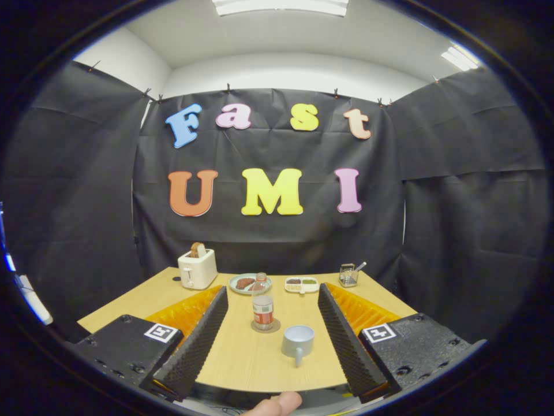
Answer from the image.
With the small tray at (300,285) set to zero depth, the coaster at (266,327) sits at -0.33 m.
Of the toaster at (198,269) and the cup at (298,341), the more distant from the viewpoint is the toaster.
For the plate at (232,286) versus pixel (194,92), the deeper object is pixel (194,92).
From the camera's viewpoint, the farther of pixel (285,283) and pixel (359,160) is pixel (359,160).
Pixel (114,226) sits 0.78 m from the camera.
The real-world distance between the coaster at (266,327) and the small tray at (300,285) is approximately 0.36 m.
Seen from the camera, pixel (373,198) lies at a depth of 1.11 m.
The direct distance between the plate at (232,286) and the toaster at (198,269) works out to 0.18 m.
